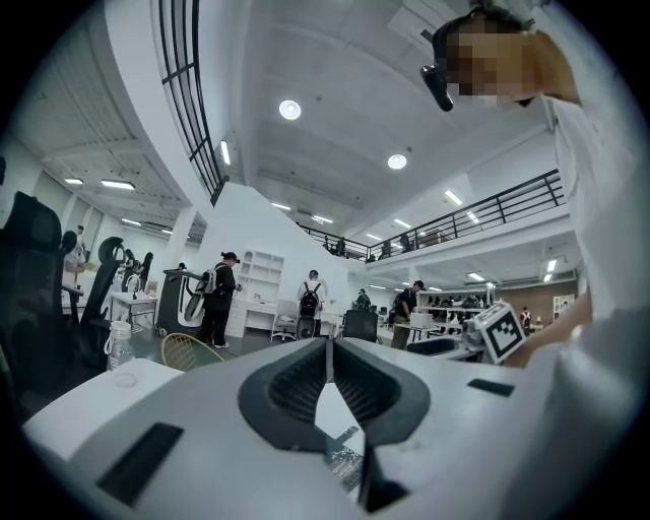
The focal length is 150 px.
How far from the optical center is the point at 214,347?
1905 mm

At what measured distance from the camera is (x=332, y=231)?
31.700 ft

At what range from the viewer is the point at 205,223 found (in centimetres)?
323.2

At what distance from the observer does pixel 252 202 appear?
3.766 meters

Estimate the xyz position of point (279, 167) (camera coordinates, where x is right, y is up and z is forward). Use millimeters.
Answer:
(-1999, 3947, 5785)

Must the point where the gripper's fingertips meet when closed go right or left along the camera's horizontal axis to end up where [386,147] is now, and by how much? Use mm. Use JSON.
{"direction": "right", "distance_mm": 1957}

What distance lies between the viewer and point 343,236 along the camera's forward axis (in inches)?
373.68

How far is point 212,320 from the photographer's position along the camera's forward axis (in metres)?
2.071

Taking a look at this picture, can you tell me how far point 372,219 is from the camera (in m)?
7.302

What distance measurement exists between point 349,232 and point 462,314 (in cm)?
692.9

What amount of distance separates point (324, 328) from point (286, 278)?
1601 mm

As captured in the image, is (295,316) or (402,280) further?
(402,280)

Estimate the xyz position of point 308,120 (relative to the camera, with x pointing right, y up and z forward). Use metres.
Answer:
(-0.578, 4.360, 3.783)

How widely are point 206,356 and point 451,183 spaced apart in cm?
823.8

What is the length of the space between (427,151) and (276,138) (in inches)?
203.29

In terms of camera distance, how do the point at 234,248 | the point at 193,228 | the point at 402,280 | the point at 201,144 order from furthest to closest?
1. the point at 402,280
2. the point at 193,228
3. the point at 234,248
4. the point at 201,144

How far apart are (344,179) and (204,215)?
519.1 centimetres

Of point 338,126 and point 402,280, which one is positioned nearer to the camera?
point 338,126

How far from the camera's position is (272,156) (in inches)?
209.43

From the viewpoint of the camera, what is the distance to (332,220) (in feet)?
29.356

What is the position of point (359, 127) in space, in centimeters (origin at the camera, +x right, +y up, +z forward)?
(98.7, 405.3, 377.1)

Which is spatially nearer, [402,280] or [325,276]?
[325,276]

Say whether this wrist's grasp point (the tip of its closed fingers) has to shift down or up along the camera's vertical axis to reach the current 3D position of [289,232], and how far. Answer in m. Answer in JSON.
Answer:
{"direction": "up", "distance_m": 0.792}

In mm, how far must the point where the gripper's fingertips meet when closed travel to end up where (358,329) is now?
2244

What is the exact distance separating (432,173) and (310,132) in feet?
14.565

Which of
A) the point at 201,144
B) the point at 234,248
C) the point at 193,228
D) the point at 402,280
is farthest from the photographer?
the point at 402,280

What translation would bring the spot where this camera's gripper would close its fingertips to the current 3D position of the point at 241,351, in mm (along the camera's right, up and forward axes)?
(-1397, -1451, 1963)
